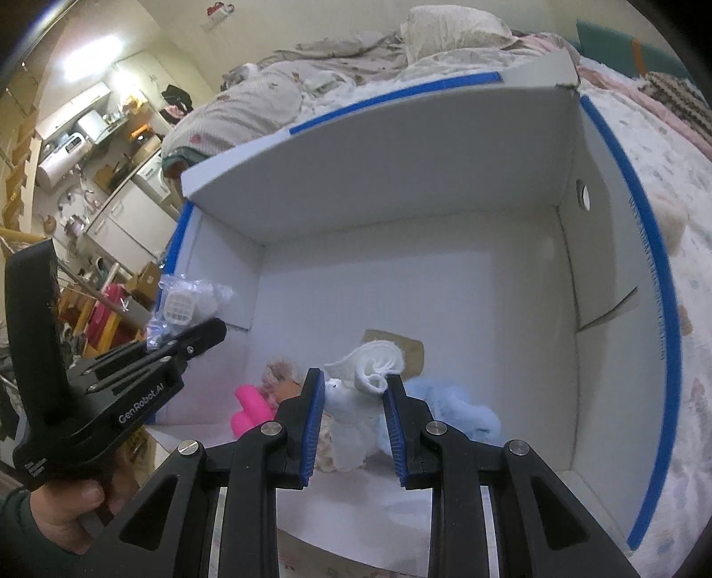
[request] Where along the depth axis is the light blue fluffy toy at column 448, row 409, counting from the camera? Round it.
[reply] I'd say 15 cm.
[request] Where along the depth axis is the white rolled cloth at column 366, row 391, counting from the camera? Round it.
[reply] I'd say 12 cm.
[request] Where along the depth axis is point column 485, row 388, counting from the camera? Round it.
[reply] I'd say 18 cm.
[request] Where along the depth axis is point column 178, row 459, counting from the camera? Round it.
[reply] I'd say 6 cm.
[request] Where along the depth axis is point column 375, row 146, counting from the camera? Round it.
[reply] I'd say 16 cm.
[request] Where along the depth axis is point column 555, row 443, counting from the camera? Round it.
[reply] I'd say 14 cm.
